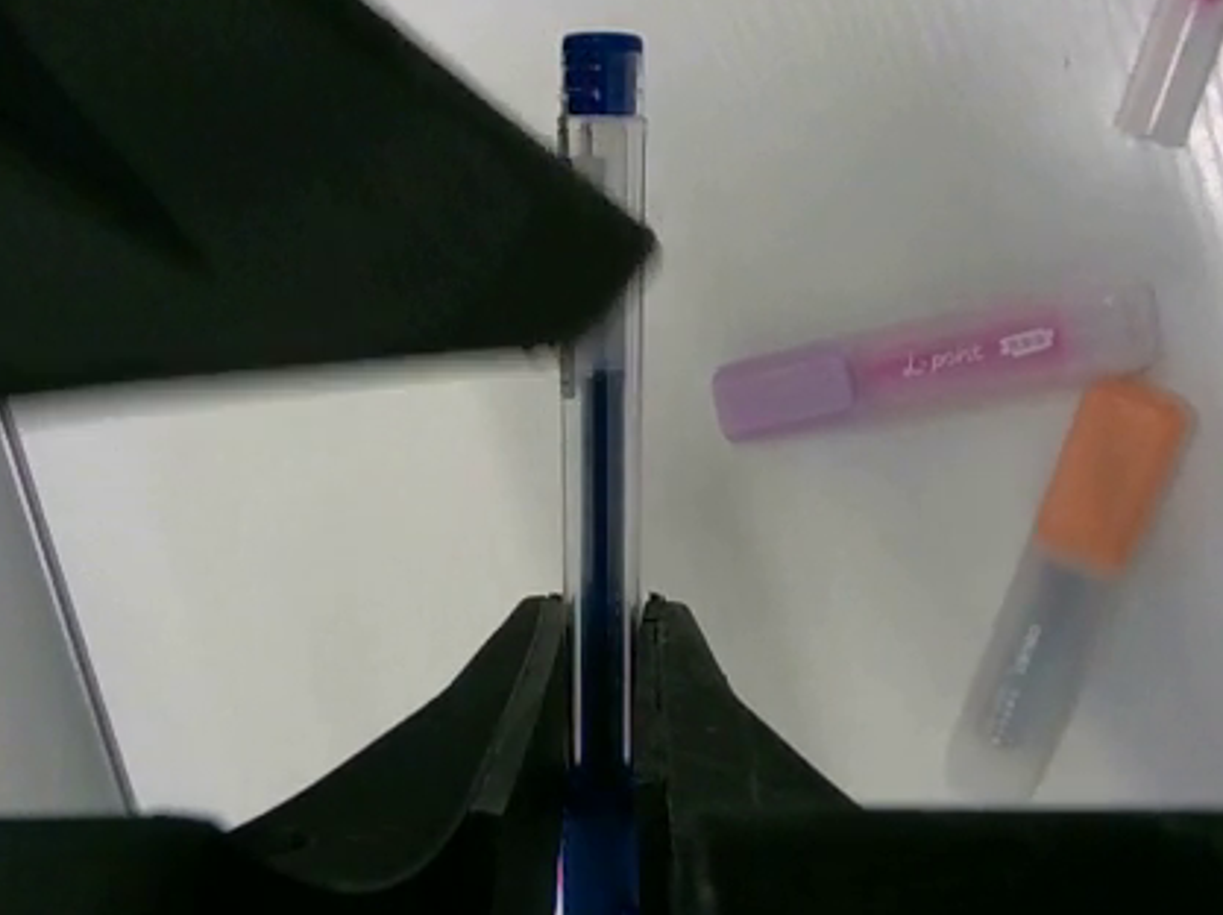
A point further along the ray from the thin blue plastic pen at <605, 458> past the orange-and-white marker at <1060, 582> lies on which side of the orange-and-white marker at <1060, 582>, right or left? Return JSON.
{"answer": "right"}
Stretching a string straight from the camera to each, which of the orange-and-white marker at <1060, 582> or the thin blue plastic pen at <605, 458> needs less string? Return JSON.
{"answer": "the thin blue plastic pen"}
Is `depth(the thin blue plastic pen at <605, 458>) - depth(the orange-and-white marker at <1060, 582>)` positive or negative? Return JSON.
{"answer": "negative"}
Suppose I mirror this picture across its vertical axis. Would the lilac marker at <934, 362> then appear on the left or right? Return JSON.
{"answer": "left"}
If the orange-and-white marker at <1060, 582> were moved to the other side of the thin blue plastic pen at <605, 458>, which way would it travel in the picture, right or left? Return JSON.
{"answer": "left"}
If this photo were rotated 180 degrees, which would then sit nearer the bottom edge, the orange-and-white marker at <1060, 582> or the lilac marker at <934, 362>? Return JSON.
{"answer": "the lilac marker"}
